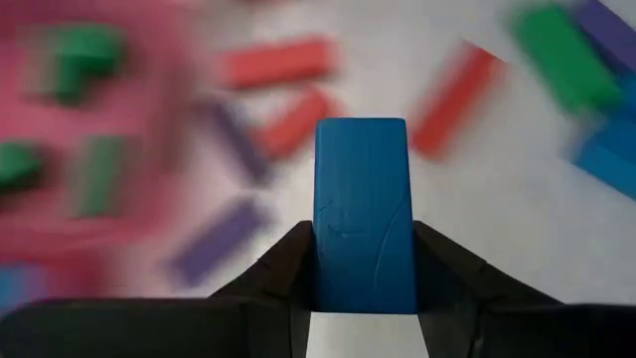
Turn the image a quarter turn counterclockwise. Which of the red block at pixel (x=447, y=113) or the blue block at pixel (x=363, y=217) would then be further left?
=> The red block.
Going from the bottom of the image toward the top, which do you get to later: the red block at pixel (x=447, y=113) or the blue block at pixel (x=363, y=217)?
=> The red block.
Gust hitting the red block at pixel (x=447, y=113) on its outward-facing side: would it move right or left in the photo?
=> Left.
If you packed items into a bag while scanning the picture left to right, would the blue block at pixel (x=363, y=217) go in after the purple block at pixel (x=233, y=229)?
=> Yes.
